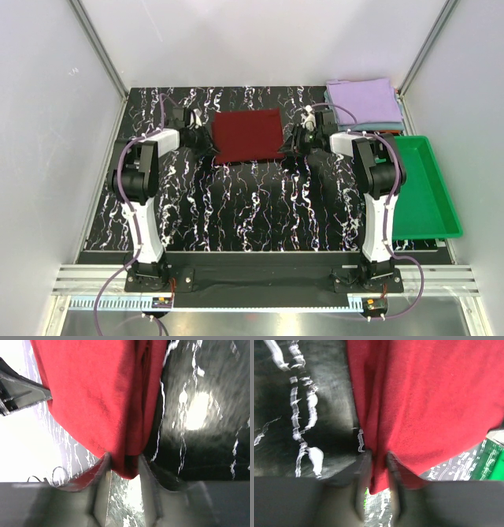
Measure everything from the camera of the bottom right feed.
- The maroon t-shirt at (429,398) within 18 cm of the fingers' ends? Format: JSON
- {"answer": true}
